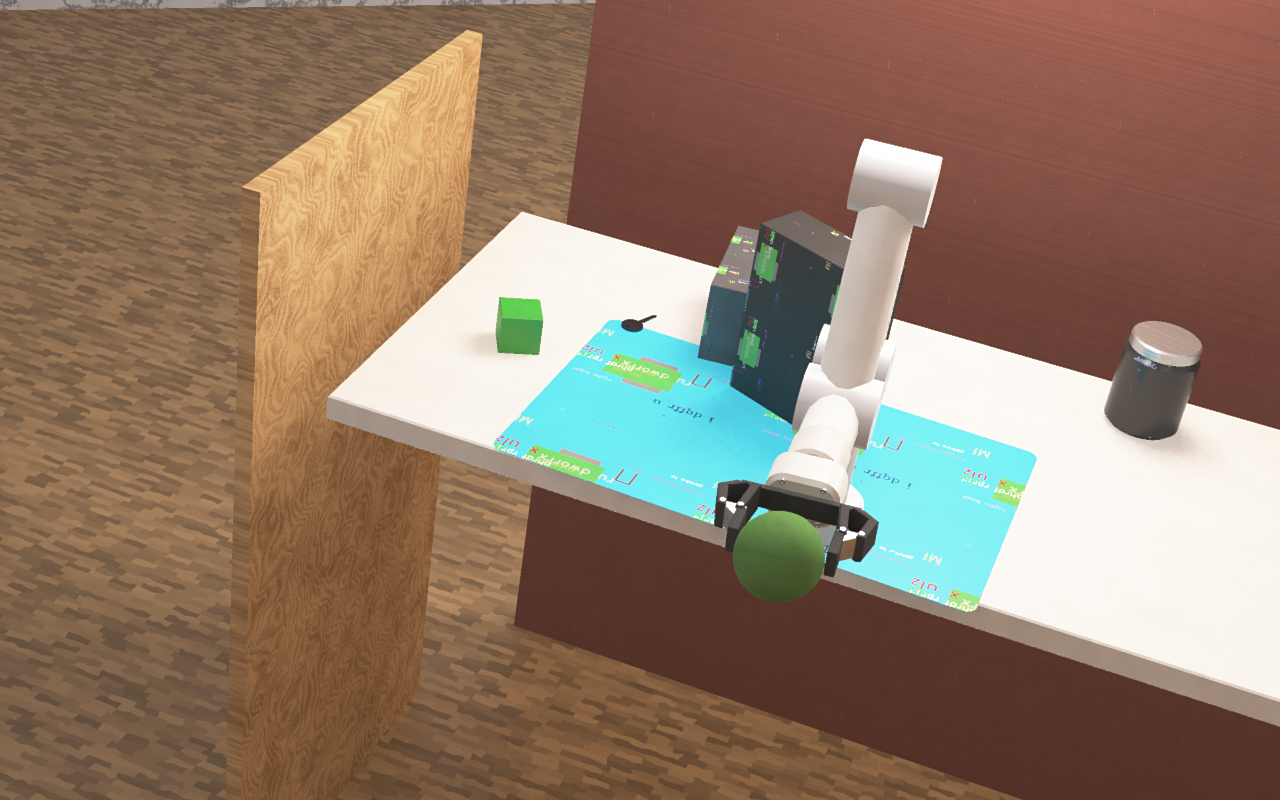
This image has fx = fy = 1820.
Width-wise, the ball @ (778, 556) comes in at 0.07 meters.
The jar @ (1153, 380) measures 0.08 meters across.
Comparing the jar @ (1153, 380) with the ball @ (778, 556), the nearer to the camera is the ball.
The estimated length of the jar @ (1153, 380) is 0.13 meters.
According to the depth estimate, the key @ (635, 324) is 2.05 meters from the camera.
